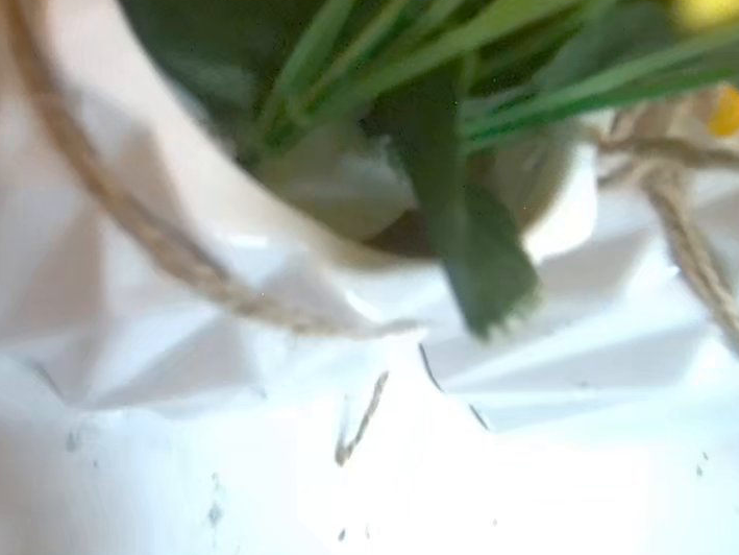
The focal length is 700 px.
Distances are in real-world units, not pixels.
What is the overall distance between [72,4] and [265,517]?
10.7 cm

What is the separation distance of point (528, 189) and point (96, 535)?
9.1 cm

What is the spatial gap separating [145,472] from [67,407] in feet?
0.062

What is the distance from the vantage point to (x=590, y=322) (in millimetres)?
140

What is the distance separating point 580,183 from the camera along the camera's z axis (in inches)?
3.45

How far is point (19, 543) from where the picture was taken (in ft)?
0.363

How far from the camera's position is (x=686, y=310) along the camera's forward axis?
0.425 feet

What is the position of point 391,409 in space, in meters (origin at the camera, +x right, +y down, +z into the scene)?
(0.004, 0.028, 0.166)

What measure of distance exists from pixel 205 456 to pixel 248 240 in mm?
84

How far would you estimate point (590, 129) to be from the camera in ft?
0.294

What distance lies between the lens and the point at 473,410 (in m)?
0.180

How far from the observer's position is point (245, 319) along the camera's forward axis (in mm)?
75

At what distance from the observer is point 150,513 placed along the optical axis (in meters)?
0.126

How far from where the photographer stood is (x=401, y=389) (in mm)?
169

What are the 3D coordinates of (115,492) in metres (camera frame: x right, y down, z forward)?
(-0.047, 0.037, 0.122)

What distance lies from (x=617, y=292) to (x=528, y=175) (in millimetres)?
53

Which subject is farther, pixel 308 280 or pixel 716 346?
pixel 716 346

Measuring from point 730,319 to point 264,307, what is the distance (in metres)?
0.088

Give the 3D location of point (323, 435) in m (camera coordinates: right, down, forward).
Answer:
(-0.011, 0.032, 0.153)
